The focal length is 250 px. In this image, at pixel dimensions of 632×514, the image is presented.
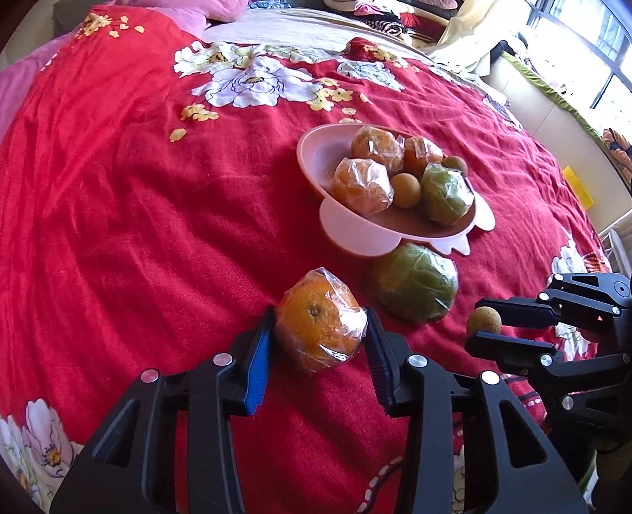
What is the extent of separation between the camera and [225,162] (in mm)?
161

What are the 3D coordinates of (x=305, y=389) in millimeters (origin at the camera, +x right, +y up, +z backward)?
(-5, -63, -107)

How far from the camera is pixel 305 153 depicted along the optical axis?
16.4 cm

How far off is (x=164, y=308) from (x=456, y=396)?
0.134m

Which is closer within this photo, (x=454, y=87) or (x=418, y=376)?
(x=418, y=376)

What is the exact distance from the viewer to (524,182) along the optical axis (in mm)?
232

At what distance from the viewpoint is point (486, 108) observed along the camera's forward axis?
1.159ft

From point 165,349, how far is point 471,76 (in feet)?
6.373

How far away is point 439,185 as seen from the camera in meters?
0.158

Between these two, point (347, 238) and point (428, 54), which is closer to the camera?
point (347, 238)

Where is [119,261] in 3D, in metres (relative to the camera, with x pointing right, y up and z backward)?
(-0.121, -0.003, -0.120)

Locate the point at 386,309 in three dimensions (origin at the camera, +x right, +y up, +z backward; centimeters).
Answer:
(4.0, -3.0, -13.7)

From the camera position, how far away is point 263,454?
0.085 metres

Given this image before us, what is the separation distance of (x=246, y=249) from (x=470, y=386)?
0.129m

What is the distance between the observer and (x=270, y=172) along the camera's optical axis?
164mm

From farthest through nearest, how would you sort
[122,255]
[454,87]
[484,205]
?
1. [454,87]
2. [484,205]
3. [122,255]

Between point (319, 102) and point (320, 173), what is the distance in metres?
0.112

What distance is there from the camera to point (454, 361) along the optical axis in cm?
12.8

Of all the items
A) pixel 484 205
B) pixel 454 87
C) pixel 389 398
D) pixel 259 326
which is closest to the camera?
pixel 389 398

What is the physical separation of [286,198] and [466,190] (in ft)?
0.440

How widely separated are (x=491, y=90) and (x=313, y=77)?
1484 millimetres

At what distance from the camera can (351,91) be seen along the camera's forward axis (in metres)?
0.243
